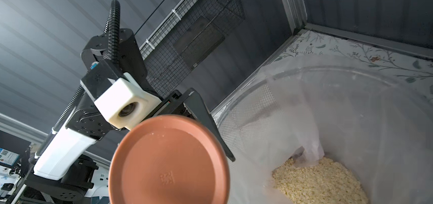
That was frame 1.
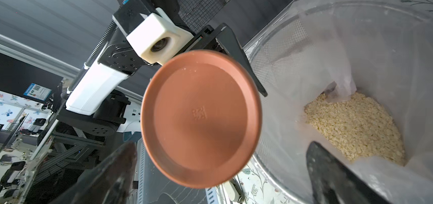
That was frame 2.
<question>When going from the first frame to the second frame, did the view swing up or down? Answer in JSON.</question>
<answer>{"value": "down"}</answer>
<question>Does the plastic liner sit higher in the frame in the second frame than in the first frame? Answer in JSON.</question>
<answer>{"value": "yes"}</answer>
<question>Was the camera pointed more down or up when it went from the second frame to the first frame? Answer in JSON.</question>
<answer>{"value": "up"}</answer>
